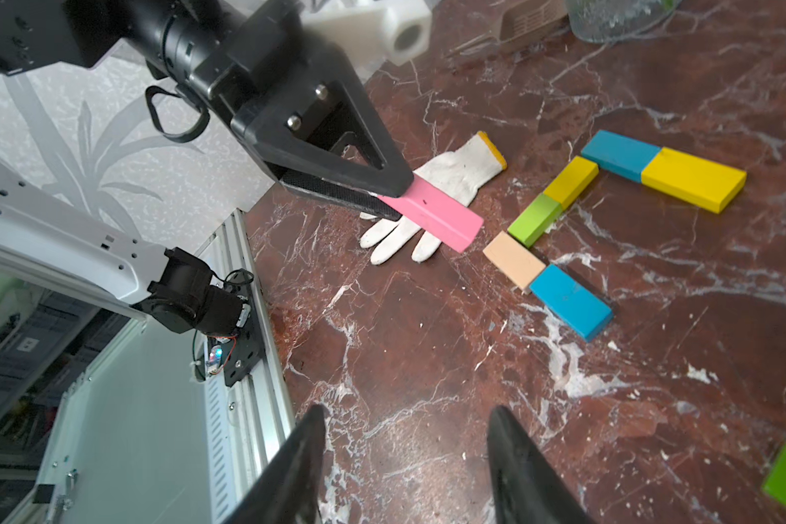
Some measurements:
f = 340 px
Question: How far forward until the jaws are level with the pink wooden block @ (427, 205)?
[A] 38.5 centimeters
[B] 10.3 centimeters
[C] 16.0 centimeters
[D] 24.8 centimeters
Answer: [B] 10.3 centimeters

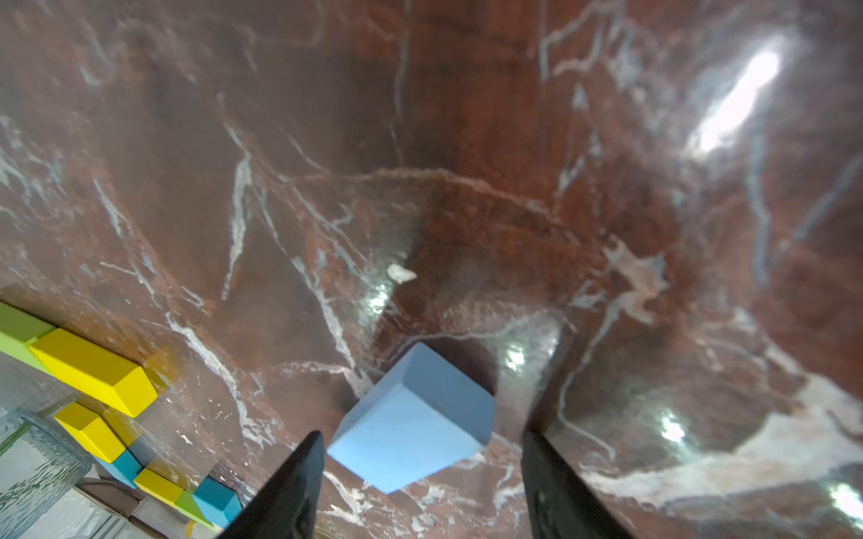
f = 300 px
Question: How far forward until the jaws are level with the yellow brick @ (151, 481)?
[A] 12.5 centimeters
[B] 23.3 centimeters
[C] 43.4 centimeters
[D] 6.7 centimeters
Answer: [A] 12.5 centimeters

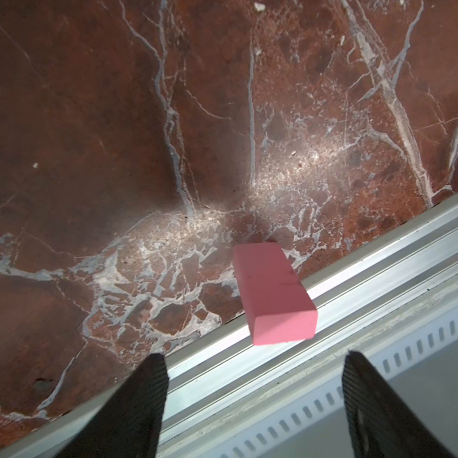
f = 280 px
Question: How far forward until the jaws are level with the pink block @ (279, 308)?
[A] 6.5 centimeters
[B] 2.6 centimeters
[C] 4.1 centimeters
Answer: [B] 2.6 centimeters

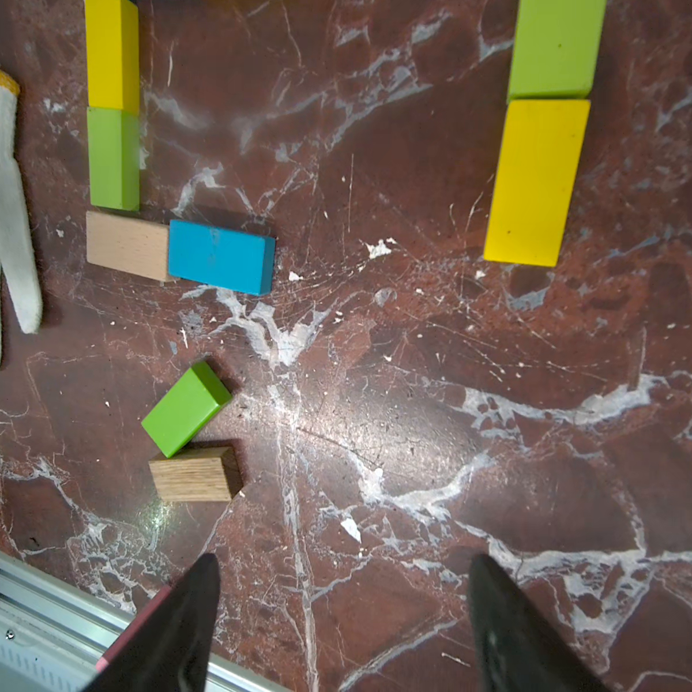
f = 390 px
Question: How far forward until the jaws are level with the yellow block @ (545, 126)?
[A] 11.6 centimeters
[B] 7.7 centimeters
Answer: [A] 11.6 centimeters

